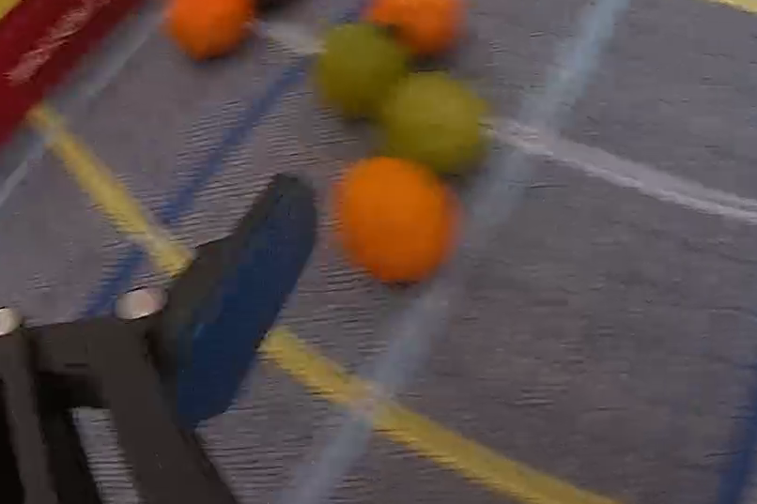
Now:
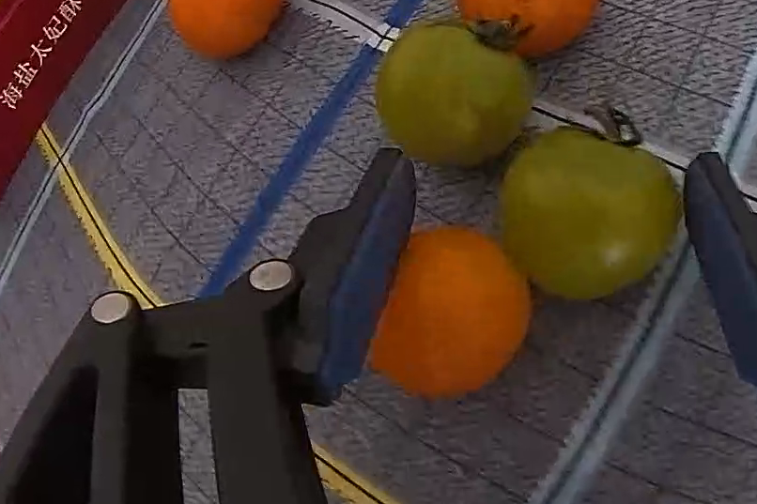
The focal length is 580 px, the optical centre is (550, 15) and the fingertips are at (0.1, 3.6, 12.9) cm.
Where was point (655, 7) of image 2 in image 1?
[497, 38]
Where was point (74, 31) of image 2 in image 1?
[75, 38]
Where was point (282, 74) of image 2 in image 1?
[242, 73]
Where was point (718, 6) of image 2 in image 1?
[541, 38]
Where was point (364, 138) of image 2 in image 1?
[298, 114]
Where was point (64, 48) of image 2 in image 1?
[65, 50]
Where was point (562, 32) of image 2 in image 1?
[429, 42]
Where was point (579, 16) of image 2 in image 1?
[441, 33]
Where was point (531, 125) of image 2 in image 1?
[405, 80]
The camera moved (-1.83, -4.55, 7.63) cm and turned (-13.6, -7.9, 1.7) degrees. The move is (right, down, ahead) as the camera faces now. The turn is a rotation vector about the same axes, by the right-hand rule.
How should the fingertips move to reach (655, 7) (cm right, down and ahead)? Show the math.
In image 1: (497, 38)
Lens distortion: small
Corrected for the turn = (497, 38) rotated by (13.6, 7.9, -1.7) degrees = (576, -101)
Shift in y = -101 - 7 = -108 px
Pixels from centre = -101 - 15 = -116 px
Depth = (focal length * move down - pixels from centre * move ahead) / shift = (580 * (-4.55) - (-116) * 7.63) / (-108) = (-2639 - (-885.08)) / (-108) = -1753.92 / (-108) = 16.2 cm
Right of the camera = (x - centre x) * depth / focal length = (655 - 550) * 16.2 / 580 = 2.9 cm
Down from the camera = (y - centre y) * depth / focal length = (7 - 15) * 16.2 / 580 = -0.2 cm
Offset = (right, down, depth) - fingertips = (2.9, -0.2, 16.2) - (0.1, 3.6, 12.9) = (2.8, -3.8, 3.3) cm
Between the fingers? no
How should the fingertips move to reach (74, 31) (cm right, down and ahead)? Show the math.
In image 1: (75, 38)
Lens distortion: too large to triangulate
Depth ≈ 17.9 cm
Right of the camera ≈ -19.7 cm
Down from the camera ≈ 0.6 cm
Offset = (right, down, depth) - fingertips = (-19.7, 0.6, 17.9) - (0.1, 3.6, 12.9) = (-19.8, -3.0, 5.0) cm
Between the fingers? no
